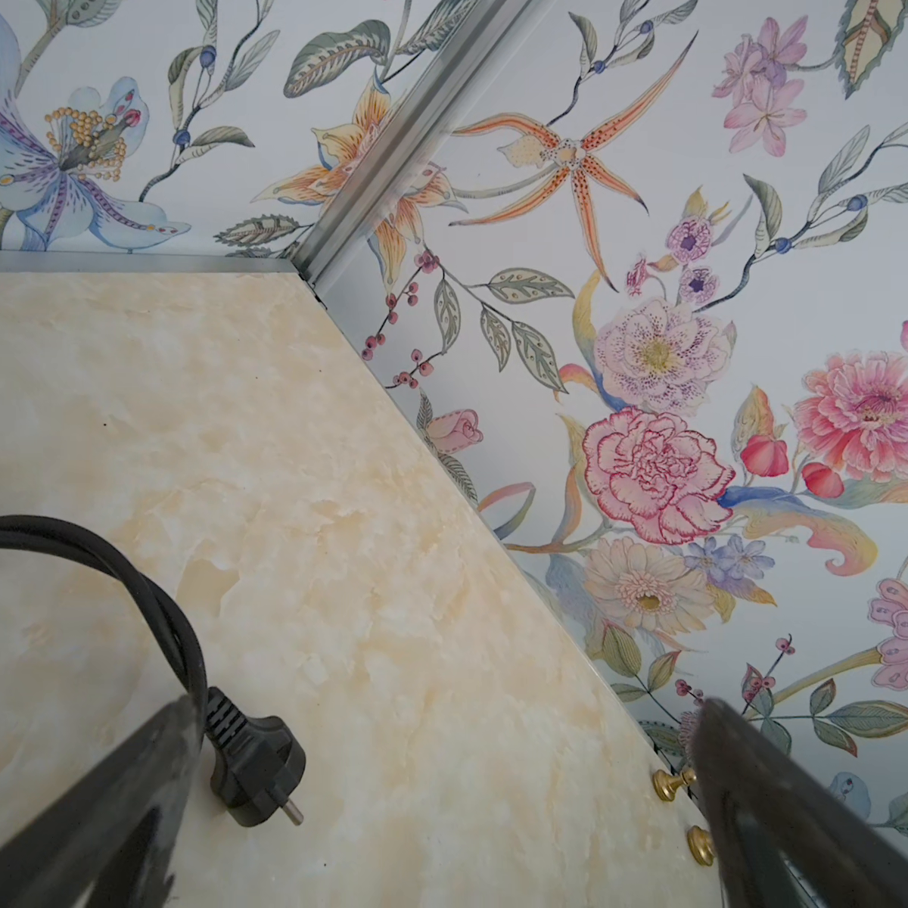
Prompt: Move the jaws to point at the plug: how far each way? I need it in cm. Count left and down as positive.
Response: 8.2, 12.5

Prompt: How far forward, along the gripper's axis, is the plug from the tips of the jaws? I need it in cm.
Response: 7.8

